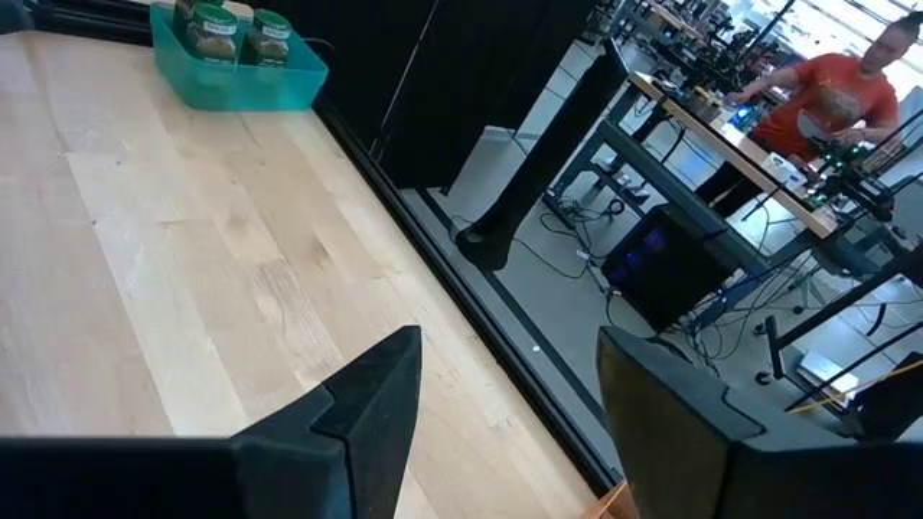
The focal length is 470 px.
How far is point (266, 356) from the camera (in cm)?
38.8
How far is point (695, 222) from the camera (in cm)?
221.9
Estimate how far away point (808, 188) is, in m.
2.20
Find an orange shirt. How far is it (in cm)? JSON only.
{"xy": [838, 100], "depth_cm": 230.9}
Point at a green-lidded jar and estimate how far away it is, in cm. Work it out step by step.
Position in the image: (264, 51)
Edges: (246, 35), (286, 41)
Span in the image = sqrt((286 - 246)**2 + (41 - 35)**2) = 40 px
True span ~ 4.8 cm
Distance from the camera = focal length * true span / span in the image = 470 * 4.8 / 40 = 56.4 cm
